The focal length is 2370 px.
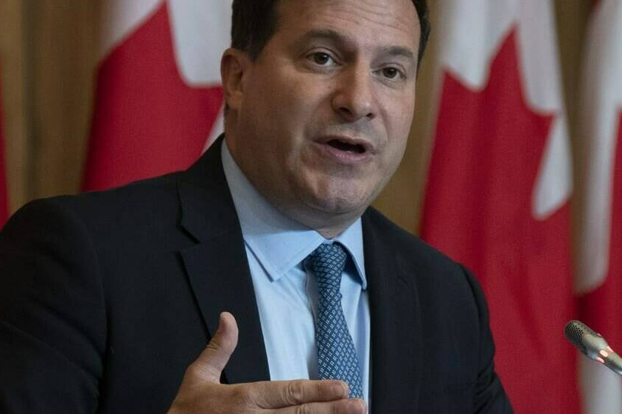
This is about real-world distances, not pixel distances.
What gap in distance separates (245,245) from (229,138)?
355 millimetres

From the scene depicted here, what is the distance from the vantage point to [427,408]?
4185 mm

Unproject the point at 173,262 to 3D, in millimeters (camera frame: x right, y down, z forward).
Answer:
(-226, 91, 3885)

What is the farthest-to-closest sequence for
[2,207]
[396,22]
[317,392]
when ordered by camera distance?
[2,207]
[396,22]
[317,392]

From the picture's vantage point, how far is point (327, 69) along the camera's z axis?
418 centimetres

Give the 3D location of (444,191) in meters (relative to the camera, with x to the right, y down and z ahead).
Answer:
(0.34, -0.04, 6.10)

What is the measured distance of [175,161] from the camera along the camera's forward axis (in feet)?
18.4

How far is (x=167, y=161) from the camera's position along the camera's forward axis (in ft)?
18.3

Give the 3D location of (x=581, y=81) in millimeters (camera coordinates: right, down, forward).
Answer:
(738, -344, 6481)

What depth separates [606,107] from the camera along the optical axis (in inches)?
247

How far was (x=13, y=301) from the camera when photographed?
358 centimetres

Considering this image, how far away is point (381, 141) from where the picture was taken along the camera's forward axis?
414 cm

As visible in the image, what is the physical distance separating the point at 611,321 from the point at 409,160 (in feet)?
2.32

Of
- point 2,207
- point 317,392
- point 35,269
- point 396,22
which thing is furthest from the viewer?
point 2,207

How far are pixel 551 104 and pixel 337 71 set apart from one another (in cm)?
215

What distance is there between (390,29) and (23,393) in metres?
1.17

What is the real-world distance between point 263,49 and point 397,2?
259 millimetres

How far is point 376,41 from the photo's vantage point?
419cm

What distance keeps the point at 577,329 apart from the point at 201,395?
28.0 inches

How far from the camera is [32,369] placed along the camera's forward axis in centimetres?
343

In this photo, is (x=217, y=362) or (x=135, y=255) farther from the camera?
(x=135, y=255)

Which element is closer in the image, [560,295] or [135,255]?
[135,255]

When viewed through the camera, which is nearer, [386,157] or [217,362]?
[217,362]
